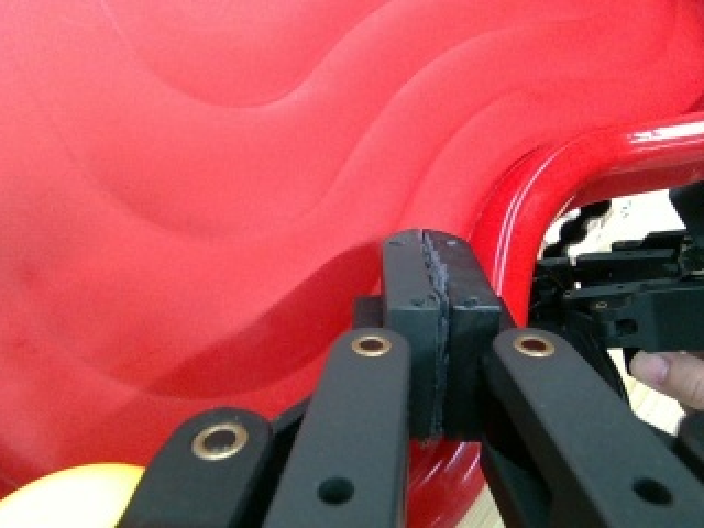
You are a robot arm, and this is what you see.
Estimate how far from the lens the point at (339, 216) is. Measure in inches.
4.9 inches
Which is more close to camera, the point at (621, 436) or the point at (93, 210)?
the point at (621, 436)
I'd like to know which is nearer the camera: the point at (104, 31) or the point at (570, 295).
the point at (104, 31)
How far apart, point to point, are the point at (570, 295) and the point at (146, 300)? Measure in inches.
7.5 inches
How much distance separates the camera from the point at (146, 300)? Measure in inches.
4.3 inches
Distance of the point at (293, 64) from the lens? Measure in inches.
4.7 inches
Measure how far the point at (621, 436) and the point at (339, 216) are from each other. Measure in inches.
3.3 inches
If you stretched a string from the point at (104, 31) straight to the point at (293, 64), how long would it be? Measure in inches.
1.6 inches
